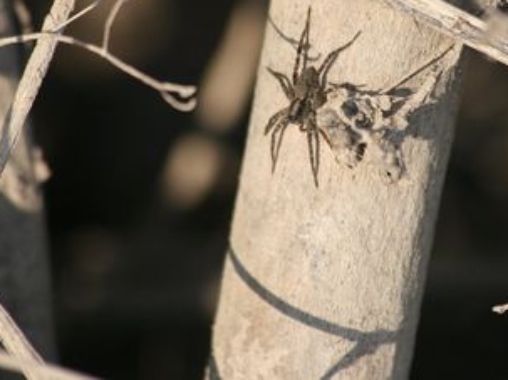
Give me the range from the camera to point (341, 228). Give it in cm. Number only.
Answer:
28.8
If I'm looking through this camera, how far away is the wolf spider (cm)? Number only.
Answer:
28.2
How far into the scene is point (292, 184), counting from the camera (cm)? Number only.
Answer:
29.1
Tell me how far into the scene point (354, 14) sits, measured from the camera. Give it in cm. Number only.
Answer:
27.8
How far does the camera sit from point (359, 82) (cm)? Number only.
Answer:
28.2
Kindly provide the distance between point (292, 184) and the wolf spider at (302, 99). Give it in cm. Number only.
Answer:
1.8
